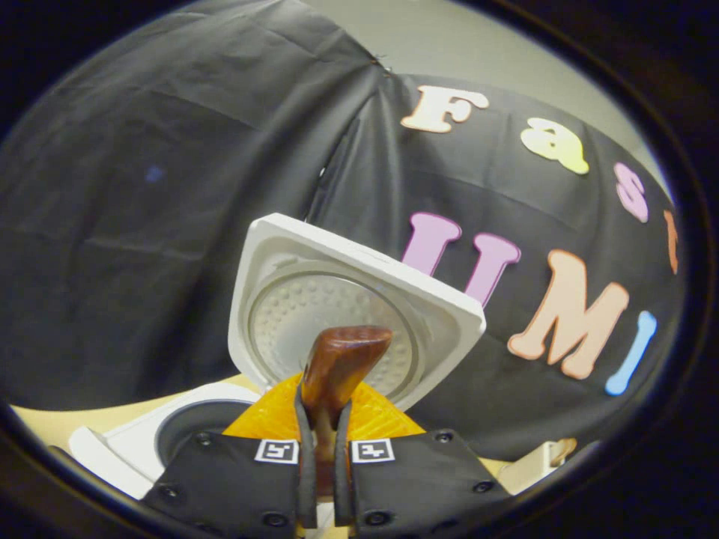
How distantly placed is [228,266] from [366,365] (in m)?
0.716

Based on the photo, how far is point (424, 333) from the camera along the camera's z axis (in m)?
0.196

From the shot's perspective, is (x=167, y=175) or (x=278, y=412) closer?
(x=278, y=412)

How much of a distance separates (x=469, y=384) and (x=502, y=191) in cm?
59.2

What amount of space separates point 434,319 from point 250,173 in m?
0.674

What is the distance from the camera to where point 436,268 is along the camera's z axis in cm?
61.4

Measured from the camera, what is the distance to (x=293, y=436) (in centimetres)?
6.9

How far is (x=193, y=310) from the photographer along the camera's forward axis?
60.6 centimetres

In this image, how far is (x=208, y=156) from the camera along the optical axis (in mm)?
462

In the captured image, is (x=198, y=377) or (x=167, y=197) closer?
(x=167, y=197)

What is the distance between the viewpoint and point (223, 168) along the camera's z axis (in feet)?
1.706

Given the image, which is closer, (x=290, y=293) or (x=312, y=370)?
(x=312, y=370)

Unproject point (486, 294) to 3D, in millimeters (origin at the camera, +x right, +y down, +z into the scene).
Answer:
(327, 69, 552)

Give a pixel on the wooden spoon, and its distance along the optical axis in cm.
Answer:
(335,367), 8.4 cm

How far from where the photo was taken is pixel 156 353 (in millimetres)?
514

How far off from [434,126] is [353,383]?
33.15 inches

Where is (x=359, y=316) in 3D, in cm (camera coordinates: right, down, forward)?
(0.1, 4.6, 20.7)

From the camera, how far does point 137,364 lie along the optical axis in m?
0.444
